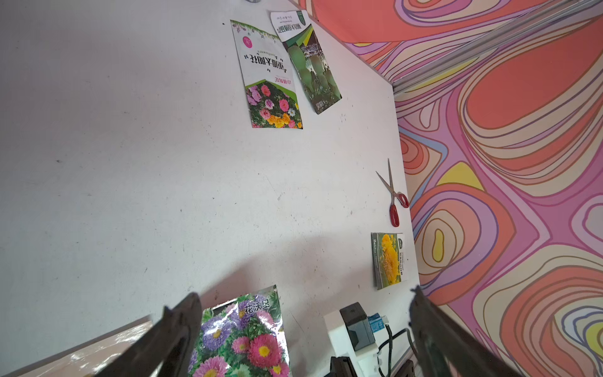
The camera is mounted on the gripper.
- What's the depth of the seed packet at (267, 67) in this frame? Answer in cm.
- Approximately 33.4 cm.
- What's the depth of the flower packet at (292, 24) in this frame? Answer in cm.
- Approximately 39.0 cm.
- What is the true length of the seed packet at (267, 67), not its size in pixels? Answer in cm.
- Somewhere around 15.1 cm.
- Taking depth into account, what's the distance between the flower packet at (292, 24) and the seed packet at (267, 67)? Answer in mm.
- Estimated: 124 mm.
